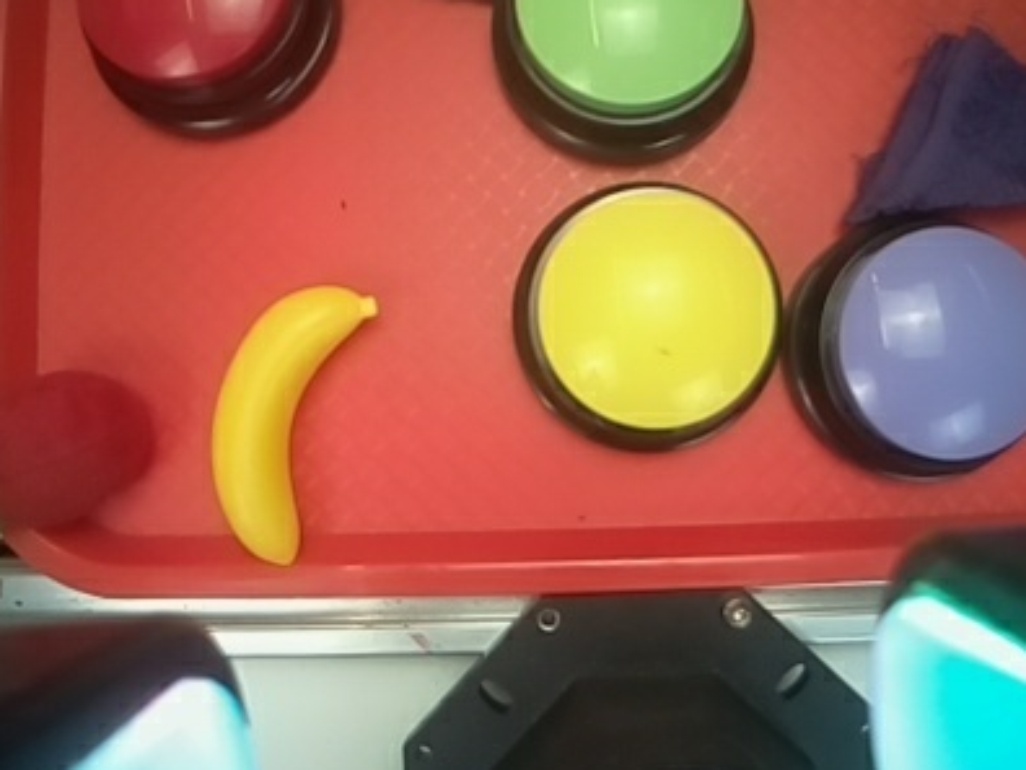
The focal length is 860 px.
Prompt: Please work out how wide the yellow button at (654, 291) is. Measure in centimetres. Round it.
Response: approx. 7 centimetres

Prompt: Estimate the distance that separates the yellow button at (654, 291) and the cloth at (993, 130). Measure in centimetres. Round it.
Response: approx. 13 centimetres

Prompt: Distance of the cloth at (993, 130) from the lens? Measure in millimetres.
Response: approx. 271 millimetres

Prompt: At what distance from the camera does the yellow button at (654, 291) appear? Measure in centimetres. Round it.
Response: approx. 25 centimetres

